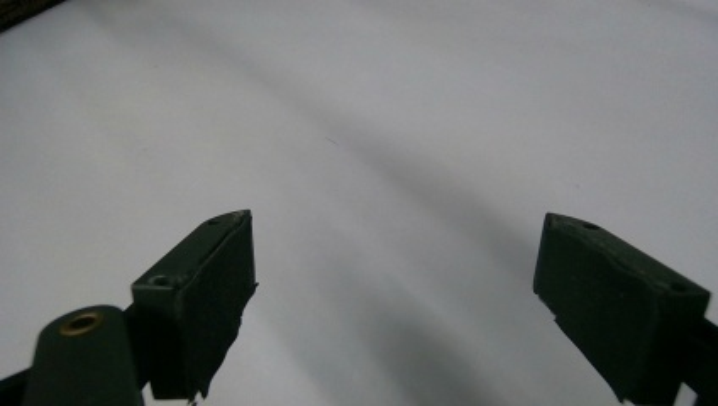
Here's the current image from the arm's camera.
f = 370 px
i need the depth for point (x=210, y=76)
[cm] 23.2
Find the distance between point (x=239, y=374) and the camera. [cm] 14.1
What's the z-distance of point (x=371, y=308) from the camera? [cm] 14.8
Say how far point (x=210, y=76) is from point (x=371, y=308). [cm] 17.8
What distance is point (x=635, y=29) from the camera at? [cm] 21.5
